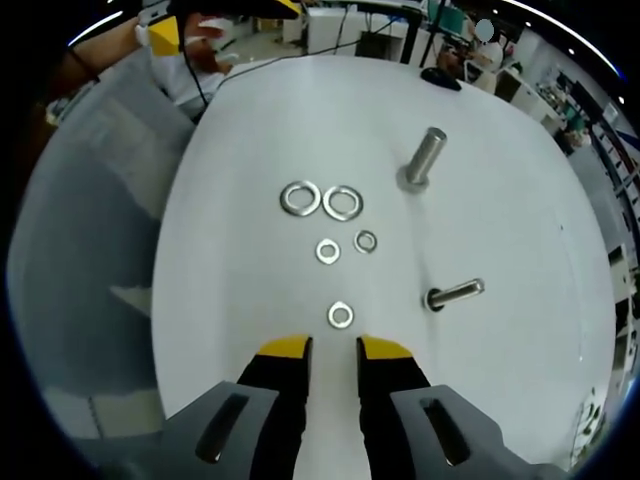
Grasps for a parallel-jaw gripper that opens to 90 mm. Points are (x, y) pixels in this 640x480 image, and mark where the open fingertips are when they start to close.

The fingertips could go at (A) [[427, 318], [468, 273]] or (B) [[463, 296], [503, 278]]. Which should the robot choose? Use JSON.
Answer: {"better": "A", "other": "finger_hits_object"}

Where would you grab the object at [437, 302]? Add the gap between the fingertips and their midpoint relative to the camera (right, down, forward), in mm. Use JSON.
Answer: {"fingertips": [[443, 323], [455, 268]], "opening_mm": 39, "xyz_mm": [81, 34, 120]}

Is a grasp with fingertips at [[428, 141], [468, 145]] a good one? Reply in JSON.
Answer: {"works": false, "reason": "misses"}

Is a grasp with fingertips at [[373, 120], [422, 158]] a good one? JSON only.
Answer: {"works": false, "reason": "finger_hits_object"}

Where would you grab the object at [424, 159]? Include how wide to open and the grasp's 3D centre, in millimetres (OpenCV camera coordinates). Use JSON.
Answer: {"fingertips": [[404, 146], [444, 171]], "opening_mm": 41, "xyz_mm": [83, -74, 158]}

